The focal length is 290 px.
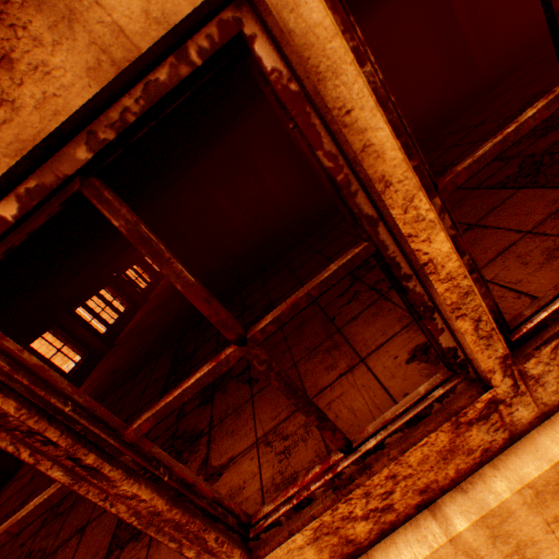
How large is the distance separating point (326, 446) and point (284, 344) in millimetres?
1475

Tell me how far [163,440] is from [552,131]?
5.67 m

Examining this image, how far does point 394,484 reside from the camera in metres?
1.24

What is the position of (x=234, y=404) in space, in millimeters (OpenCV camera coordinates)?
(-466, 1311, 3062)

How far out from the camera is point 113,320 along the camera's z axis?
45798mm

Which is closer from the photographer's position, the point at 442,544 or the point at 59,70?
the point at 59,70

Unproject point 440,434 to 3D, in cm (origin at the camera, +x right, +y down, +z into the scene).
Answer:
(67, 64, 120)

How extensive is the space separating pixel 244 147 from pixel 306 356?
6509 mm

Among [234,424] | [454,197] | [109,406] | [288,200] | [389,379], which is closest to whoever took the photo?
[389,379]

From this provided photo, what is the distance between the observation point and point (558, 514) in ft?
4.22

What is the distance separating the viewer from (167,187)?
714 cm

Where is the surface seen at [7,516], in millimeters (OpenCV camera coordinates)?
(-4343, 3795, 4699)

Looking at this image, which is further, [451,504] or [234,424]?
[234,424]

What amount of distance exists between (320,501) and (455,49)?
1052 cm

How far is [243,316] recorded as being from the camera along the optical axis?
489 cm

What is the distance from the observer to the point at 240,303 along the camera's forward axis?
5.55 metres

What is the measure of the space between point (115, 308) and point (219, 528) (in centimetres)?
1469

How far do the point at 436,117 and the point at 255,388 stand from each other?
24.6ft

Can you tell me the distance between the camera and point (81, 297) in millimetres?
12301

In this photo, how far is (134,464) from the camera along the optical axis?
3.50 ft

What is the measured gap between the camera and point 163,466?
1.13 metres

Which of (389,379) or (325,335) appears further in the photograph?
(325,335)

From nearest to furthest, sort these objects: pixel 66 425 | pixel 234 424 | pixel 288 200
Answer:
pixel 66 425, pixel 234 424, pixel 288 200
